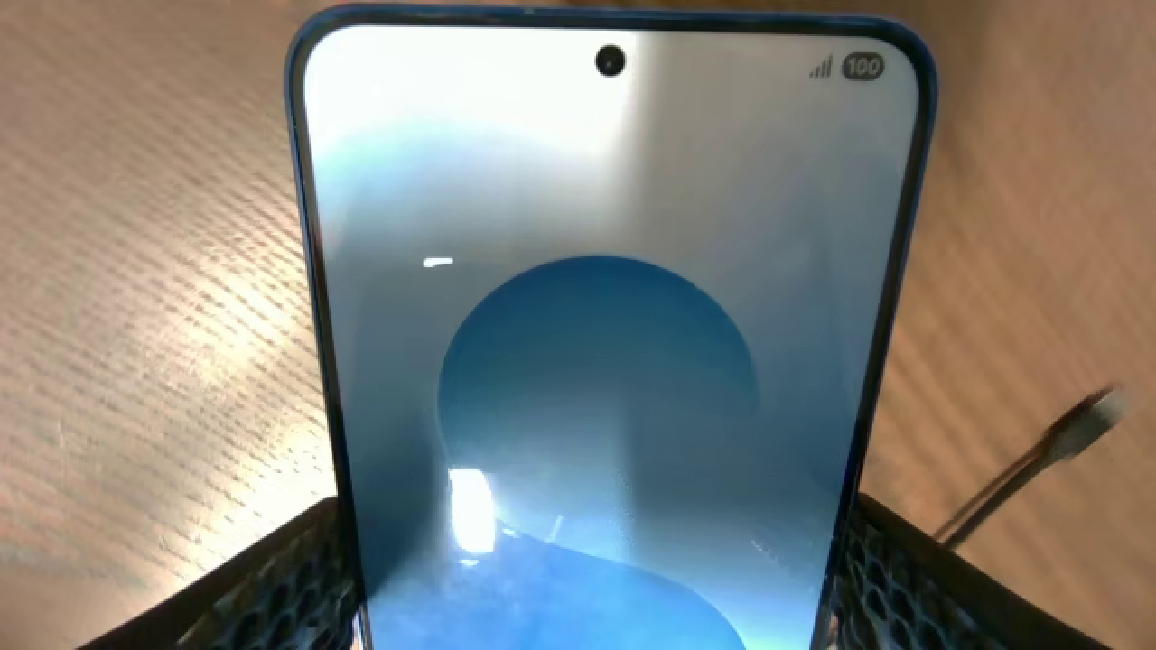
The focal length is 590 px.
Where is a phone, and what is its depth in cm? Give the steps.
Position in the image: (607, 186)
Edges: (316, 328), (889, 328)
Size in pixels = 889 - 316 = 573 px
True size ≈ 7.6 cm
Distance from the camera = focal length × true size / size in pixels = 590 × 7.6 / 573 = 7.8 cm
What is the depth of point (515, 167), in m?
0.071
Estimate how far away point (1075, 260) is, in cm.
21.0
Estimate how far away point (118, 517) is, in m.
0.192
